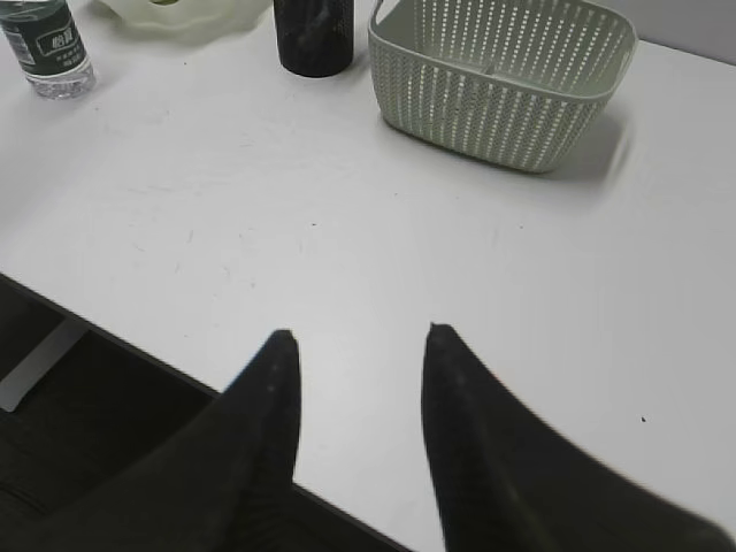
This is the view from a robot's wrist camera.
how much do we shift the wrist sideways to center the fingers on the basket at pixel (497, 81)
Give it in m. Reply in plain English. Something like 0.103m to the right.
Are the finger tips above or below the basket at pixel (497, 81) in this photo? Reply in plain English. The finger tips appear below the basket at pixel (497, 81) in the photo.
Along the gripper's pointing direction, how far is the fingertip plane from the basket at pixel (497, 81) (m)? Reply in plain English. 0.326m in the pointing direction.
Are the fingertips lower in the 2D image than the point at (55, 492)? No.
